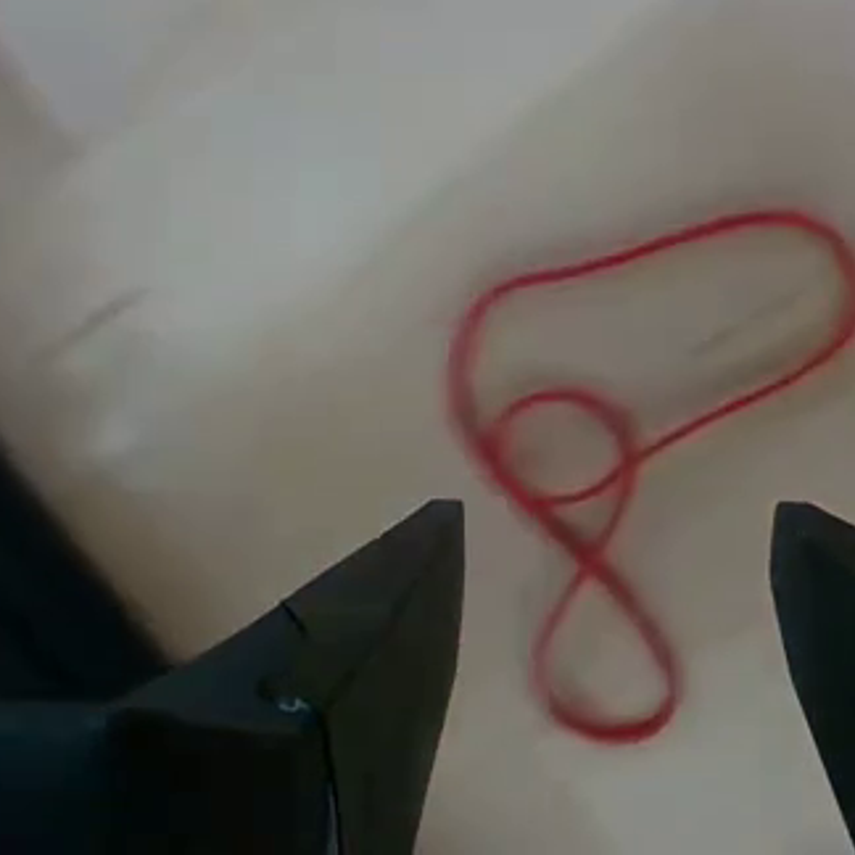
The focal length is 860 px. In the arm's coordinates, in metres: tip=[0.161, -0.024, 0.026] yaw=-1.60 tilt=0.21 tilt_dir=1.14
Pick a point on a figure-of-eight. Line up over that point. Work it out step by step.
Figure-of-eight: at (626, 447)
Where the gripper would land: (620, 434)
Offset right in the picture ~ 0.001 m
Offset up in the picture ~ -0.002 m
Picture right, in the arm's axes = (cos(yaw), sin(yaw)) = (cos(-1.60), sin(-1.60)) = (-0.029, -1.000)
Picture up, in the arm's axes = (-sin(yaw), cos(yaw)) = (1.000, -0.029)
Move = offset right * picture right + offset up * picture up = 0.001 * (-0.029, -1.000) + (-0.002) * (1.000, -0.029) = (-0.002, -0.001) m
Target = tip + move = (0.161, -0.024) + (-0.002, -0.001) = (0.159, -0.025) m
Distance to move = sqrt((-0.002)**2 + (-0.001)**2) = 0.002 m
Lined up before moving (within 0.02 m)? 0.002 < 0.02, so yes
